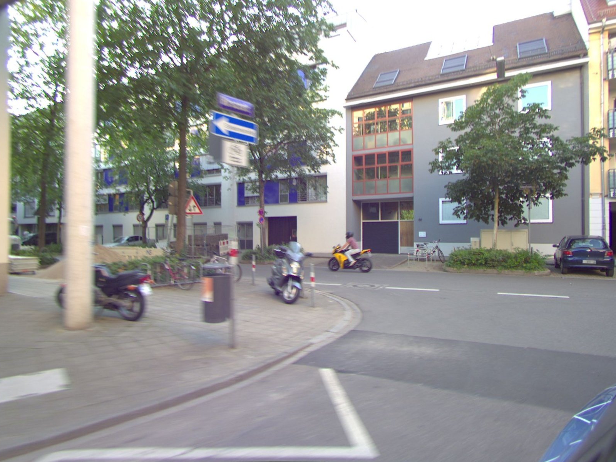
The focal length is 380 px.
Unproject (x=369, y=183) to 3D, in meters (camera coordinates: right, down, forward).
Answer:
(4.06, -3.05, 25.75)

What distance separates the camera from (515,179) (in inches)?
698

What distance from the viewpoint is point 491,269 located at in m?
16.5

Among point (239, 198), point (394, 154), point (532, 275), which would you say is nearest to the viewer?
point (532, 275)

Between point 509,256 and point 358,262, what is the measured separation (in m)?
6.19

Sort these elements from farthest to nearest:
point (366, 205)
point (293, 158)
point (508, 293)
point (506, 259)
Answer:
1. point (366, 205)
2. point (293, 158)
3. point (506, 259)
4. point (508, 293)

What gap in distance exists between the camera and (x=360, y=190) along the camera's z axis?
26.0 m

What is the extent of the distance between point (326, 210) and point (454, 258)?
11169 mm

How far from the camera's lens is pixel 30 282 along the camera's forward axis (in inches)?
399

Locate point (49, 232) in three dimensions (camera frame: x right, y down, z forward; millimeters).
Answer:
(-26228, 189, 36977)

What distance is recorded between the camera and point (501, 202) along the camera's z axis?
18956mm

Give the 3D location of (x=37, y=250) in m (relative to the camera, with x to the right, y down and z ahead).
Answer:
(-25.89, 1.75, 34.73)

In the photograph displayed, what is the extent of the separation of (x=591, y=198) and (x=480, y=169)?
333 inches

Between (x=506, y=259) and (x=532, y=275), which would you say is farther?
(x=506, y=259)

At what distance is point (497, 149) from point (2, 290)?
1639 centimetres

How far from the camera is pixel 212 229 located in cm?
3176

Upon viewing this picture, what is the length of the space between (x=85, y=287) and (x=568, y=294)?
10.4 m

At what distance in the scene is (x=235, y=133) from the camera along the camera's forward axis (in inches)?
199

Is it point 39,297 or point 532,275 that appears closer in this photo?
point 39,297

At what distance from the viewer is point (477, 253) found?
1690 centimetres

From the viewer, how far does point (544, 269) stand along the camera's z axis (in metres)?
15.7

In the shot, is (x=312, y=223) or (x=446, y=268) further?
(x=312, y=223)

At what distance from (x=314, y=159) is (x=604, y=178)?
15.1 metres
